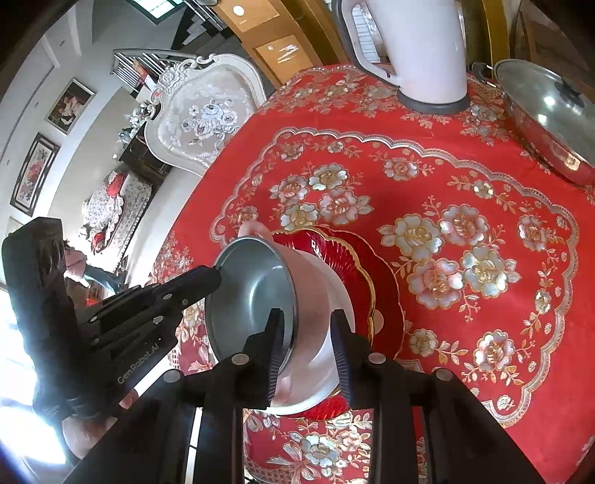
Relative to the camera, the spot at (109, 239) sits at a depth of two thousand four hundred six millimetres.
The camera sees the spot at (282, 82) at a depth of one thousand thirty millimetres.
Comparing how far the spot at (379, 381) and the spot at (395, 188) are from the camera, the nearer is the spot at (379, 381).
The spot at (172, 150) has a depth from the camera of seven hundred three millimetres.
